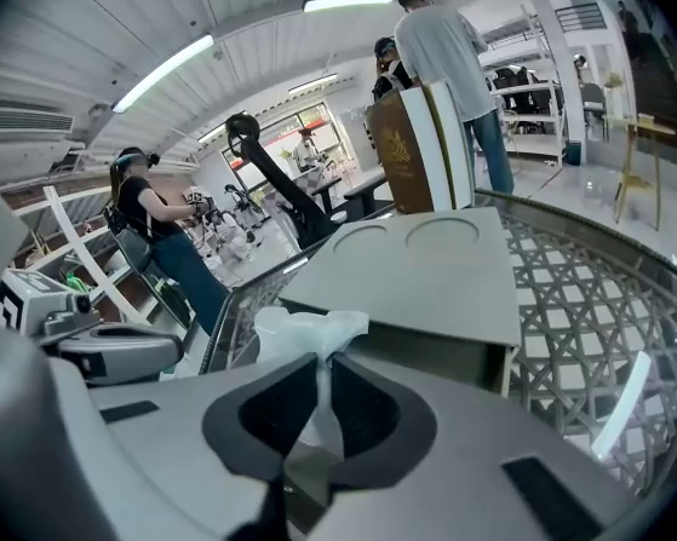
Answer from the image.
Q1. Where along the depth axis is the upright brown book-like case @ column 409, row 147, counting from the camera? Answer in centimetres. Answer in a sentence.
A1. Seen from the camera, the upright brown book-like case @ column 409, row 147 lies at a depth of 23.2 centimetres.

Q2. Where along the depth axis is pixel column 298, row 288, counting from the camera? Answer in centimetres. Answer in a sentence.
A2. Seen from the camera, pixel column 298, row 288 lies at a depth of 22.2 centimetres.

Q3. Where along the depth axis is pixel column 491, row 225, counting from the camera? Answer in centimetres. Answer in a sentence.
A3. Seen from the camera, pixel column 491, row 225 lies at a depth of 15.9 centimetres.

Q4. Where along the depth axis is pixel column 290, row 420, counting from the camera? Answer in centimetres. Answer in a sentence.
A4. Seen from the camera, pixel column 290, row 420 lies at a depth of 7.6 centimetres.

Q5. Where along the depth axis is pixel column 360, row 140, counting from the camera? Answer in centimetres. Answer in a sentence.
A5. Seen from the camera, pixel column 360, row 140 lies at a depth of 435.2 centimetres.

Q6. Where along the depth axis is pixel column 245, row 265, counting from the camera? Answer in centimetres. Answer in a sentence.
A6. Seen from the camera, pixel column 245, row 265 lies at a depth of 280.9 centimetres.

